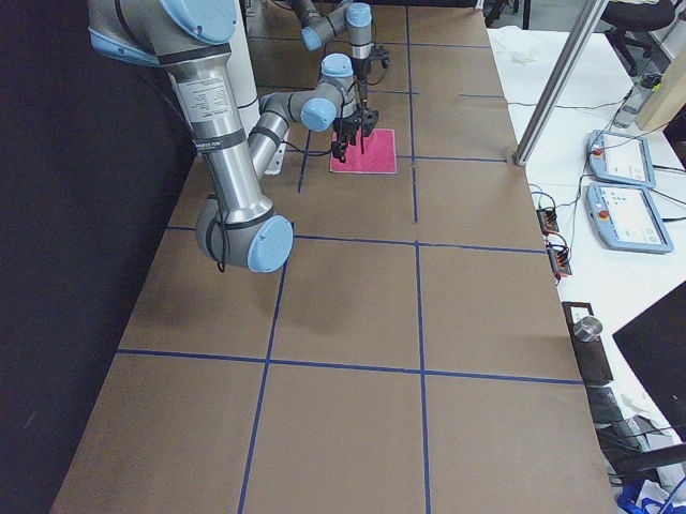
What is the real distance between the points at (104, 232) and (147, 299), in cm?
21.4
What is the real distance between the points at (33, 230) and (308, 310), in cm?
65.1
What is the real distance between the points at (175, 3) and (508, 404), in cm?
104.2
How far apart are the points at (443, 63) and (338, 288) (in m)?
1.30
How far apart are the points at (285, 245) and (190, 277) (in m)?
0.49
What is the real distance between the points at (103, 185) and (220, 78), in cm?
60.9
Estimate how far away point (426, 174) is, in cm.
141.8
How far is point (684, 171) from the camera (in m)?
1.58
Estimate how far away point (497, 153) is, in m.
1.49
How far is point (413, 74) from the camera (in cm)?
178.5
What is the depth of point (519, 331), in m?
1.07
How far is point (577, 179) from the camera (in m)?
1.55
